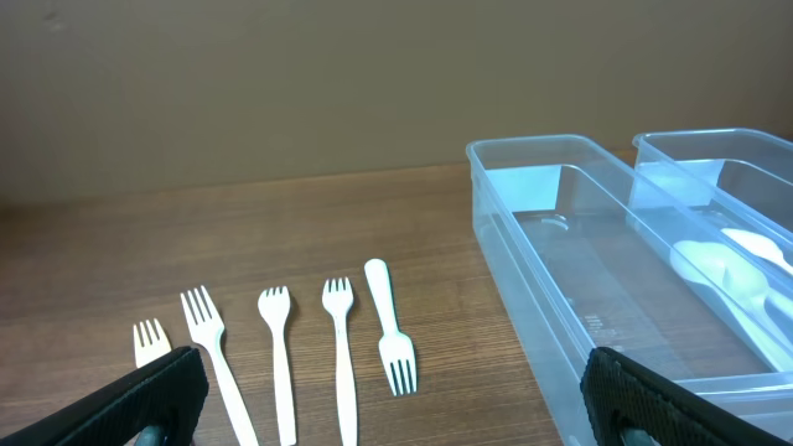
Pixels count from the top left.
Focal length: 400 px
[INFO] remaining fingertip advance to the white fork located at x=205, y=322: 210mm.
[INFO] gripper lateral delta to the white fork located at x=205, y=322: Left by 171mm.
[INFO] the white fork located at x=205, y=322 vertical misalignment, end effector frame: Down by 163mm.
